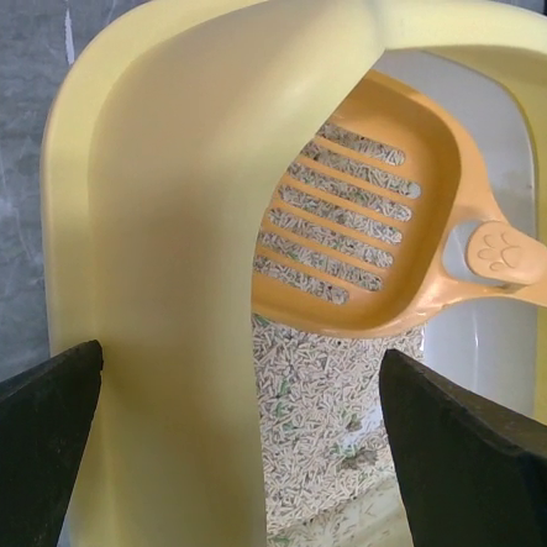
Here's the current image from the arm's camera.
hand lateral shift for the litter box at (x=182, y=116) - Left 1.3 centimeters
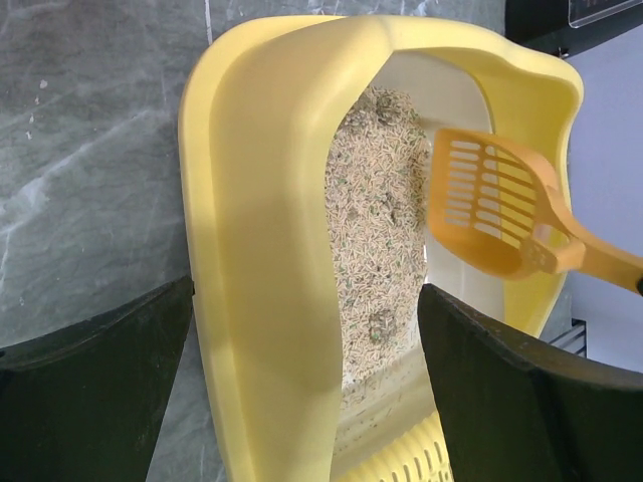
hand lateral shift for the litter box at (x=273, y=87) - Left 1.4 centimeters
